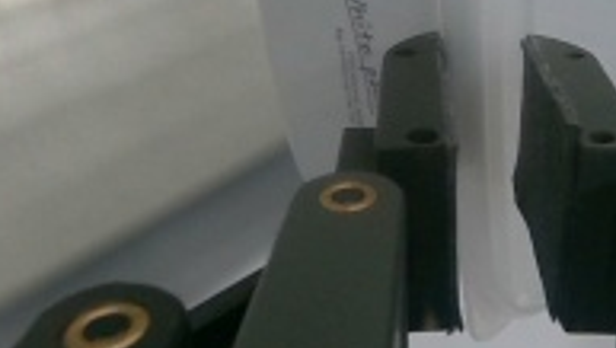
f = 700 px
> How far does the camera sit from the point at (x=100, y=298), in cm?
6.7 centimeters
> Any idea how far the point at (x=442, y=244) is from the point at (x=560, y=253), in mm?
15 millimeters
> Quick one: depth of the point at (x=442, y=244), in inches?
3.3 inches
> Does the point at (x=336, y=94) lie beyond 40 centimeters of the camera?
no
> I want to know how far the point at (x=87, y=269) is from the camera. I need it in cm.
30.0 centimeters
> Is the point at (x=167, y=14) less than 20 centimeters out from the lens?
no
